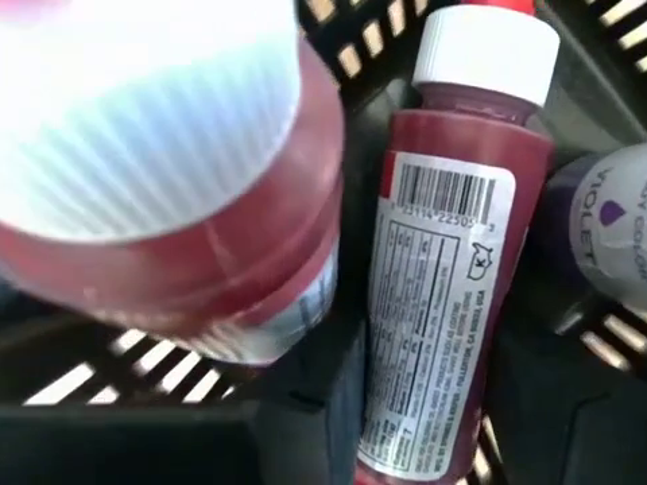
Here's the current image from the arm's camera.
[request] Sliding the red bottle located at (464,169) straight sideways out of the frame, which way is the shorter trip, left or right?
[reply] right
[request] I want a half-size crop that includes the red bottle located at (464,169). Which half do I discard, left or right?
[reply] left
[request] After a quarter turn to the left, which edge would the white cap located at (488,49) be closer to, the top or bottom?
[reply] top
